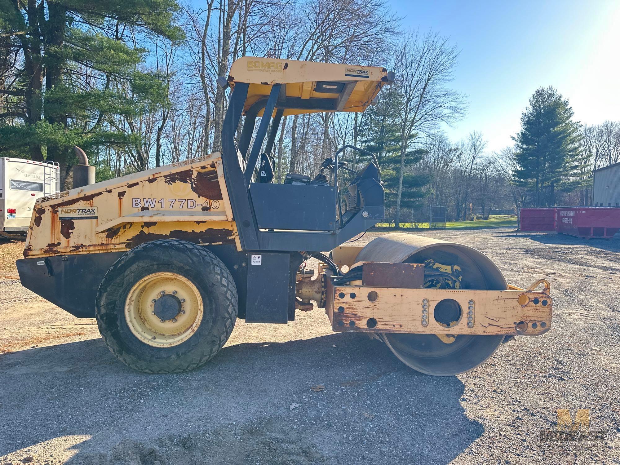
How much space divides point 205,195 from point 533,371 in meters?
3.71

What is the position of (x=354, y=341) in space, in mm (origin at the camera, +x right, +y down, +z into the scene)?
(541, 1322, 4973)

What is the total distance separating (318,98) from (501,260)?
10.3 meters

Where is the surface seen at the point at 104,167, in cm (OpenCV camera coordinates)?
(-878, -277, 1744)

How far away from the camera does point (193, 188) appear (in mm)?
3959

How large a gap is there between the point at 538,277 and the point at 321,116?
2063cm

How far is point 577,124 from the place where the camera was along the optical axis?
40.6 m

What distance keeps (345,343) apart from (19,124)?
17.5 meters

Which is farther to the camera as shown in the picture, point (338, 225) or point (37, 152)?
point (37, 152)

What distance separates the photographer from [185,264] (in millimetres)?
3742

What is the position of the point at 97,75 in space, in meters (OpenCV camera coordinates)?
(-8.49, -6.28, 16.36)

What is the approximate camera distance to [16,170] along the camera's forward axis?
13.2 m

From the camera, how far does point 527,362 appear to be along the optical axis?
4352 mm

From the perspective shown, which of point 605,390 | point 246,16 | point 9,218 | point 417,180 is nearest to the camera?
point 605,390

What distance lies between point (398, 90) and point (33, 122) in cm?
2515

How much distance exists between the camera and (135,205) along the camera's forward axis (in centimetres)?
401

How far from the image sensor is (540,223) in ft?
84.2

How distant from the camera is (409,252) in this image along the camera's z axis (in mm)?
4020

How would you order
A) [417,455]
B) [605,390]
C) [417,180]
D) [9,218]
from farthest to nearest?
[417,180], [9,218], [605,390], [417,455]

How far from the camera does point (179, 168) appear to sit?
3.96 meters

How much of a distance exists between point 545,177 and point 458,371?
1711 inches

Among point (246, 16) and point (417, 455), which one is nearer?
point (417, 455)
